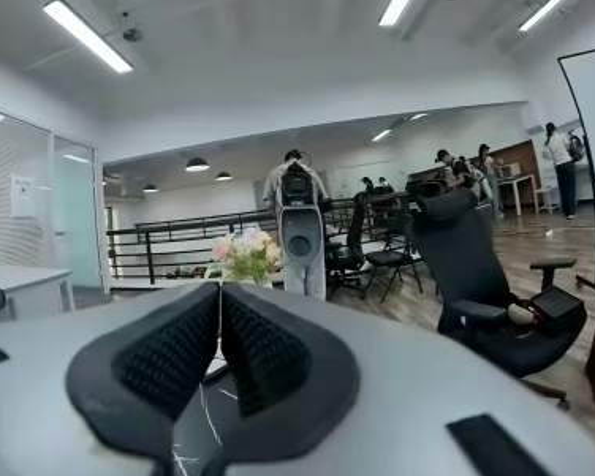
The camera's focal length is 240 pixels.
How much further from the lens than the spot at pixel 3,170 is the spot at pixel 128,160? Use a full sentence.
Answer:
The depth gap between the spot at pixel 3,170 and the farther spot at pixel 128,160 is 178 centimetres.
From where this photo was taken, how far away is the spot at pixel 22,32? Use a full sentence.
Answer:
The estimated depth of the spot at pixel 22,32 from the camera is 79 centimetres.
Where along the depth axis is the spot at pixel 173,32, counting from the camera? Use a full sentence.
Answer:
The picture puts the spot at pixel 173,32 at a depth of 213 centimetres.
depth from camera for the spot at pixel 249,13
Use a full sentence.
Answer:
Seen from the camera, the spot at pixel 249,13 lies at a depth of 223 centimetres.
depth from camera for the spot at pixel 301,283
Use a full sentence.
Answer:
The estimated depth of the spot at pixel 301,283 from the camera is 207 centimetres.
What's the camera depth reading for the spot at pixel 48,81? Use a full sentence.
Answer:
Relative to the camera, the spot at pixel 48,81 sits at a depth of 153 centimetres.
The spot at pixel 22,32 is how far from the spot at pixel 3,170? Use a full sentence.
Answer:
The vector from the spot at pixel 3,170 to the spot at pixel 22,32 has a length of 172 centimetres.
